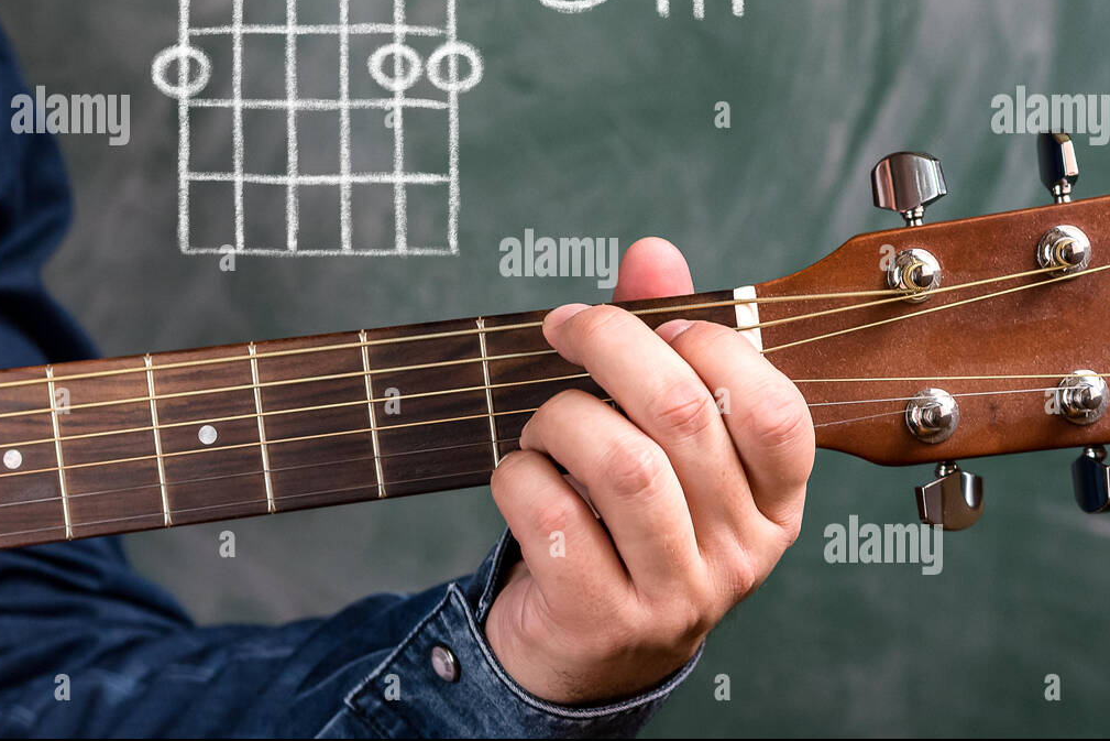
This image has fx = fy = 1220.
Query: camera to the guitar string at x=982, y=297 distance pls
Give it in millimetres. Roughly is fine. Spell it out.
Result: Three hundred nineteen millimetres.
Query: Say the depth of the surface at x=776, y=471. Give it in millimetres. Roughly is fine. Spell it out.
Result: Three hundred ten millimetres.
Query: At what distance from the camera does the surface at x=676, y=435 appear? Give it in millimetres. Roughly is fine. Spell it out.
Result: Three hundred one millimetres.
